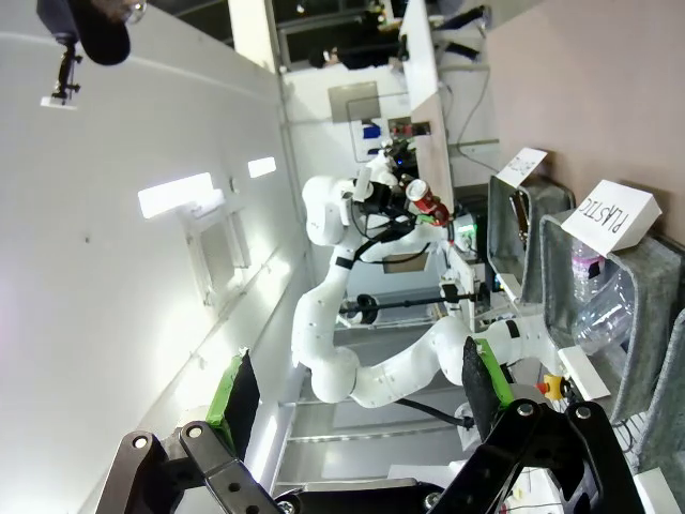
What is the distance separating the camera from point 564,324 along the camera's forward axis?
0.568 metres

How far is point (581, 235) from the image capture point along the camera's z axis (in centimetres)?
40.5

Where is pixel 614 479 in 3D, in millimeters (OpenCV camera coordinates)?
(64, 48, 63)

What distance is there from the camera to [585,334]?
1.735 feet

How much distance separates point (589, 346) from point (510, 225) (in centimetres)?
37.8

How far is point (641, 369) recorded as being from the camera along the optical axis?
31.1cm

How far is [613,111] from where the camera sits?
381 mm

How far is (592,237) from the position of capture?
15.12 inches

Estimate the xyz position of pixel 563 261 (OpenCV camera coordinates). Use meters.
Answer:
(0.359, -0.010, 0.546)

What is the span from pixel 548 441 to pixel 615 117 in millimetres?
483

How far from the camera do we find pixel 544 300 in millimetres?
572

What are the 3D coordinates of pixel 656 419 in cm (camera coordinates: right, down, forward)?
(30.1, 14.2, 25.6)

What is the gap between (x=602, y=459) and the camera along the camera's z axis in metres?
0.070

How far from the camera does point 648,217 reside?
0.322 metres

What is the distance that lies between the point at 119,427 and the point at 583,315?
213.7 cm

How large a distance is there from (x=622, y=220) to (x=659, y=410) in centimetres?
20.7
